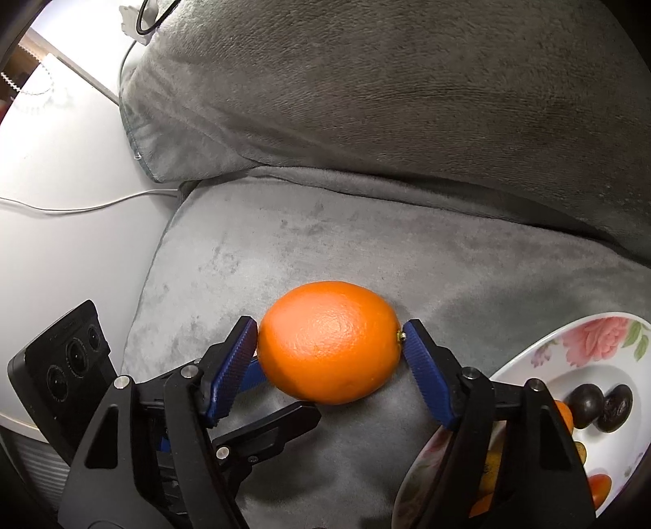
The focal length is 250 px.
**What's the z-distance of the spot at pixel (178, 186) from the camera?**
I'd say 0.336 m.

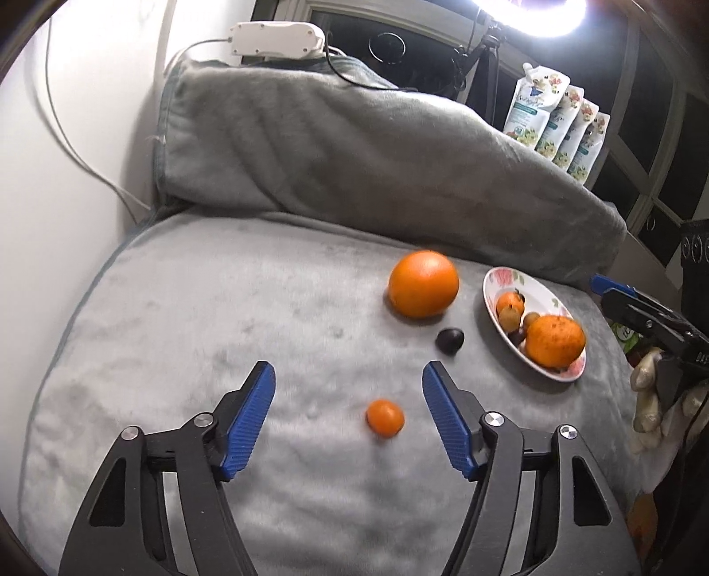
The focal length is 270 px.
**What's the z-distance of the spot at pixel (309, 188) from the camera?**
I'd say 0.318 m.

